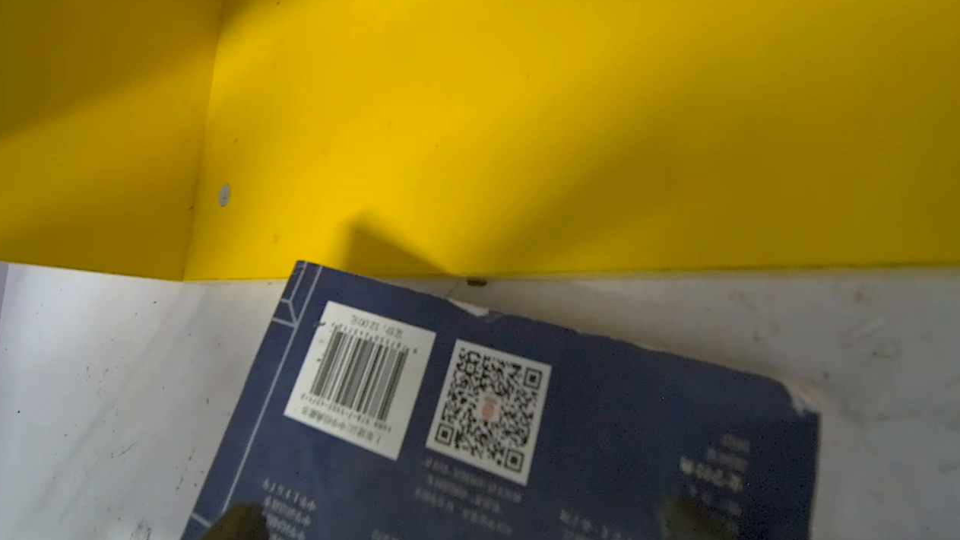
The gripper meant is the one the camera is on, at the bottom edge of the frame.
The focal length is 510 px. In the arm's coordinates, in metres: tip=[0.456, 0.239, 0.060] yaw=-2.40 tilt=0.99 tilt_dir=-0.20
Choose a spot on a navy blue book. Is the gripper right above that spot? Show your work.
Navy blue book: at (461, 456)
Going straight down, the gripper lands at: (496, 511)
Gap right in the image ≈ -0.009 m
Gap up in the image ≈ 0.010 m
Image right, in the arm's axes = (cos(yaw), sin(yaw)) = (cos(-2.40), sin(-2.40)) = (-0.737, -0.675)
Image up, in the arm's axes = (-sin(yaw), cos(yaw)) = (0.675, -0.737)
Move = gap right · image right + gap up · image up = -0.009 · (-0.737, -0.675) + 0.010 · (0.675, -0.737) = (0.013, -0.001) m
Goal = tip + move = (0.456, 0.239) + (0.013, -0.001) = (0.469, 0.238) m
Distance to move = √(0.013² + (-0.001)²) = 0.013 m
Lined up (within 0.02 m)? 0.013 < 0.02, so yes
